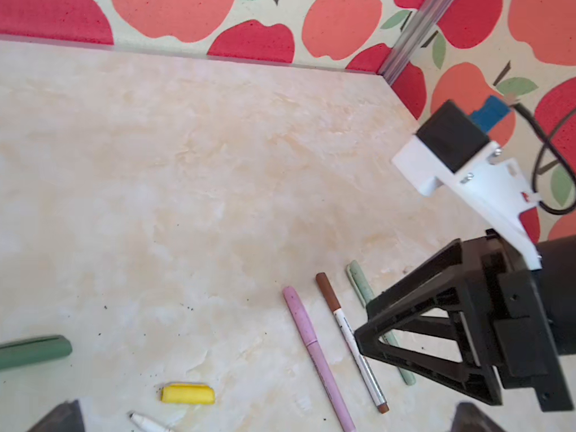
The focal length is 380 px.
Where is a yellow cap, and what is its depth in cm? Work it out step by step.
Pixel: (177, 393)
Edge pixels: (161, 392), (215, 395)
Apparent size = sqrt((215 - 161)^2 + (395 - 392)^2) = 54 px
Real size: about 4.2 cm
Depth = focal length * real size / apparent size = 380 * 4.2 / 54 = 29.6 cm
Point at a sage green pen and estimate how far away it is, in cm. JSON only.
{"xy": [361, 287], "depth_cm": 44.5}
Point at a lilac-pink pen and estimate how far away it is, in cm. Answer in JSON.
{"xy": [297, 311], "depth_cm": 38.6}
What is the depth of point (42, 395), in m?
0.271
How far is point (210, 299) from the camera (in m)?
0.366
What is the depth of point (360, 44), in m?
0.800
